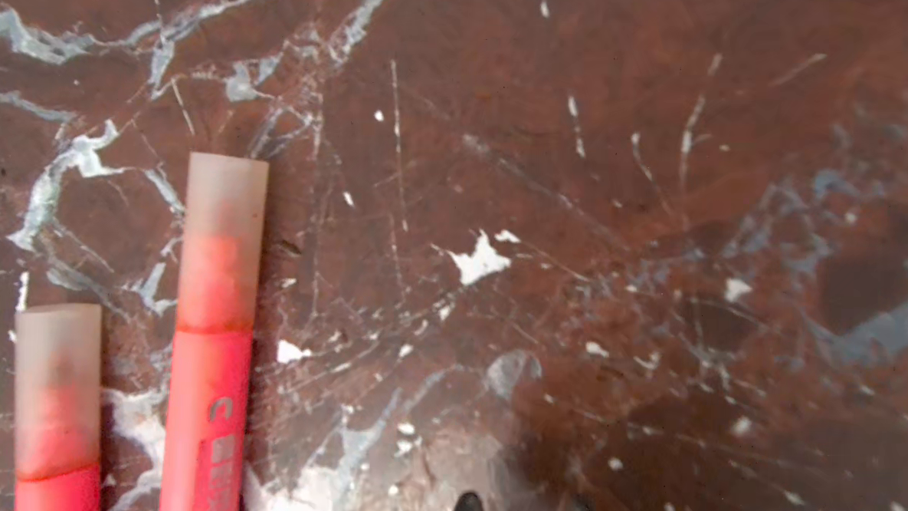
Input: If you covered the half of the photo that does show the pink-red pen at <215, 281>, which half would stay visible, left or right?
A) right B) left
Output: A
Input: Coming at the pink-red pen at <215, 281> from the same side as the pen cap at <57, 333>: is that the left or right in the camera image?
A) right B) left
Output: B
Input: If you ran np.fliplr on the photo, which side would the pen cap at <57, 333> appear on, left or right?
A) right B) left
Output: A
